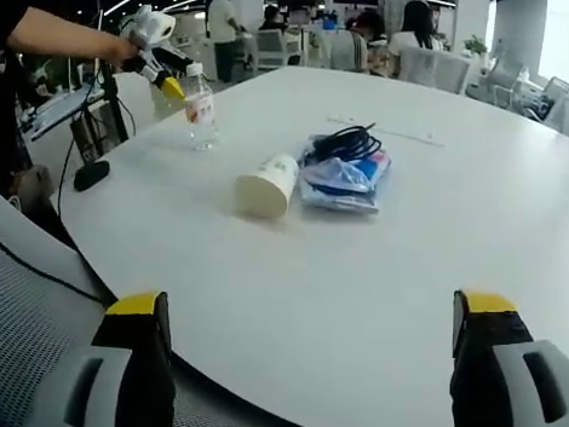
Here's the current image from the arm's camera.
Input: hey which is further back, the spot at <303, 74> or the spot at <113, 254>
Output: The spot at <303, 74>, it's more distant.
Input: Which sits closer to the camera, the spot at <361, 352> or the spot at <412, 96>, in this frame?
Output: The closer one is the spot at <361, 352>.
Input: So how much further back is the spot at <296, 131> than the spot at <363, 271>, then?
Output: The spot at <296, 131> sits 27.3cm further back.
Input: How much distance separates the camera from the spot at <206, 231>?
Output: About 33.1cm.
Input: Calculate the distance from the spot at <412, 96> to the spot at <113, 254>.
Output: 95.2cm or so.
